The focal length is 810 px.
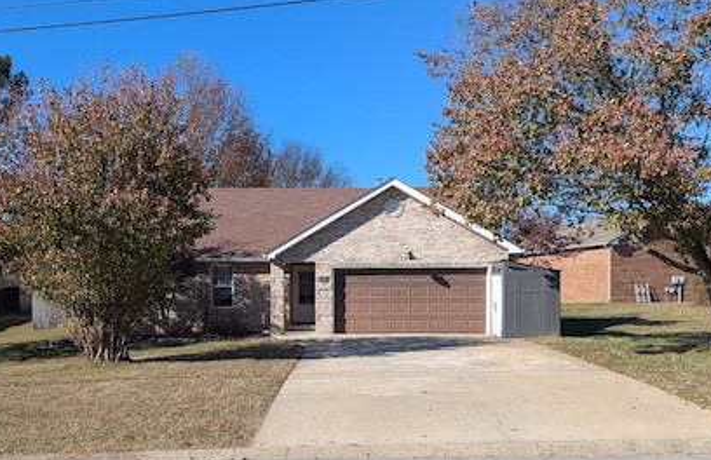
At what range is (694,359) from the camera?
597 inches

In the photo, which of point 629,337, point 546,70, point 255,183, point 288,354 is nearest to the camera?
point 546,70

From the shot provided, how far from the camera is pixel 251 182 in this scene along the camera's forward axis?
43.3 metres

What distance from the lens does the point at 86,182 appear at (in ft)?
48.2

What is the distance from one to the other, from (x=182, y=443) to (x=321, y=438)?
144cm

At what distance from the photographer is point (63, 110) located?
49.0 feet

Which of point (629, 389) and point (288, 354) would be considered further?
point (288, 354)

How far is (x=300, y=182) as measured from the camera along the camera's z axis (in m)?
54.7

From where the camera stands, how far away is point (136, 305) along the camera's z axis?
15.8m

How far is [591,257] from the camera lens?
42393 millimetres

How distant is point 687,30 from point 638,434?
330 inches

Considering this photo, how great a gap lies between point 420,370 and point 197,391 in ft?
14.5

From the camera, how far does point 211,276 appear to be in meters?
24.8

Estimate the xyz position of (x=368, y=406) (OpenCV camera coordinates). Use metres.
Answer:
(0.16, 2.24, 10.24)

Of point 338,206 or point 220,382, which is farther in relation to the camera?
point 338,206

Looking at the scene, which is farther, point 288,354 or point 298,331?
point 298,331

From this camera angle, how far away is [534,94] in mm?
13662

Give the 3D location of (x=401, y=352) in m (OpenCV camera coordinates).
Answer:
(0.98, 2.62, 17.27)

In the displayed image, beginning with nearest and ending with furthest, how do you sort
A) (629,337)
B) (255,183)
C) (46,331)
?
(629,337) → (46,331) → (255,183)

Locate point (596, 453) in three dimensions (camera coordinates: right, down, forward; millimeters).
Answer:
(2299, 2140, 7811)

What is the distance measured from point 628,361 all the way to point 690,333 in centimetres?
799

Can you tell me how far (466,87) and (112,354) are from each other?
8.63 metres

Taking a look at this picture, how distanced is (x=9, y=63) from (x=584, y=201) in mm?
37685
